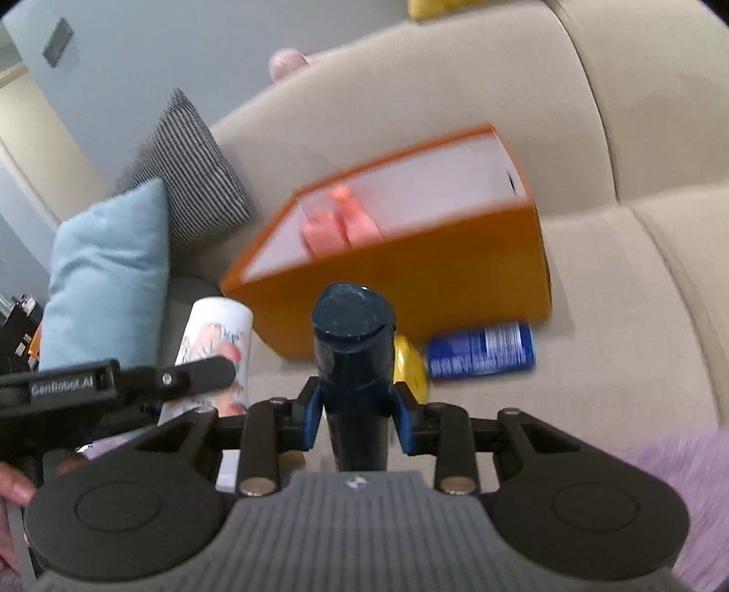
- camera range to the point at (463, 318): 26.6 cm.
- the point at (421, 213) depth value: 42.1 cm.
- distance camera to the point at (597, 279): 25.4 cm.
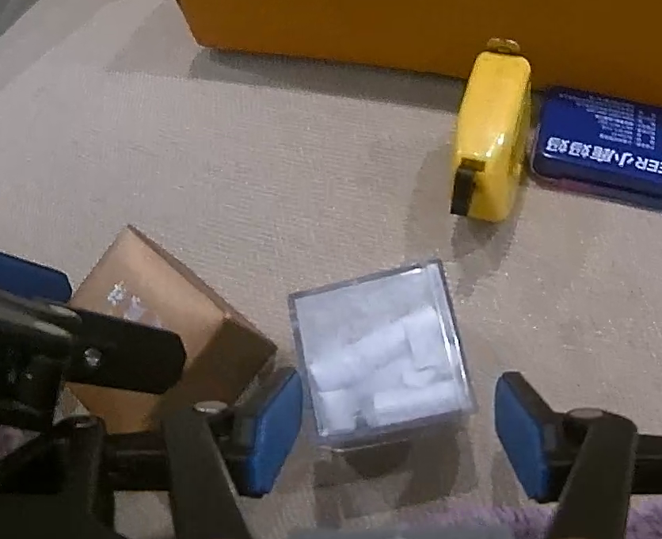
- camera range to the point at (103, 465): 8.1 cm.
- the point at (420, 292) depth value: 13.9 cm.
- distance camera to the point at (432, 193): 22.0 cm.
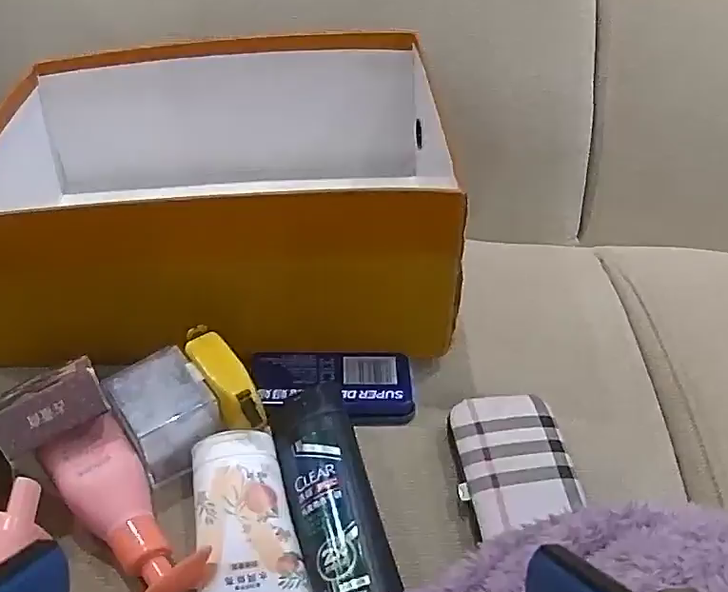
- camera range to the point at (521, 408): 36.3 cm.
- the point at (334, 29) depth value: 50.9 cm.
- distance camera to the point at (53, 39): 49.9 cm.
